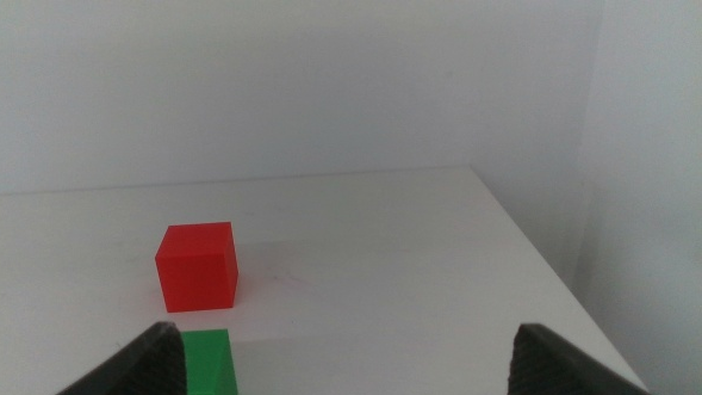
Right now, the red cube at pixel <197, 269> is 30.5 centimeters from the gripper tips.
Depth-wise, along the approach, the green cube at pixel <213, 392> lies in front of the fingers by 13.1 centimeters.
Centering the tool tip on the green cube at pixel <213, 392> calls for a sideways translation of 6.3 centimeters left.
